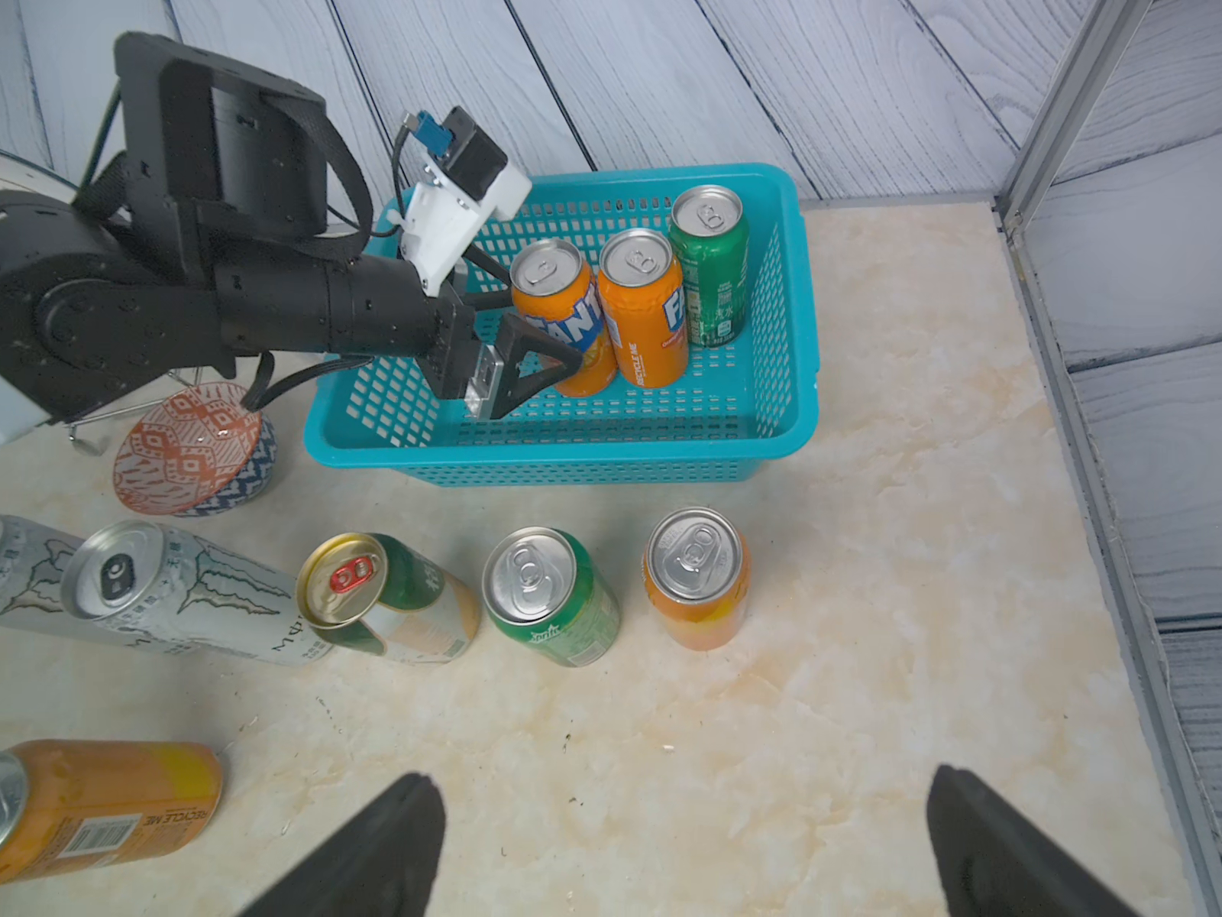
Let's figure out how wide the orange can at pixel (644, 300) is. Give it in millimetres. A rough figure will do.
Answer: 60 millimeters
Checking: how far is the teal basket at pixel (735, 415) from the orange can at pixel (644, 300), in millimetres? A rough figure will do.
Answer: 125 millimeters
The orange can at pixel (644, 300) — real length, in millimetres? A rough figure will do.
Answer: 122 millimeters
Out of the orange can at pixel (644, 300) and the teal basket, which one is the farther away?
Answer: the teal basket
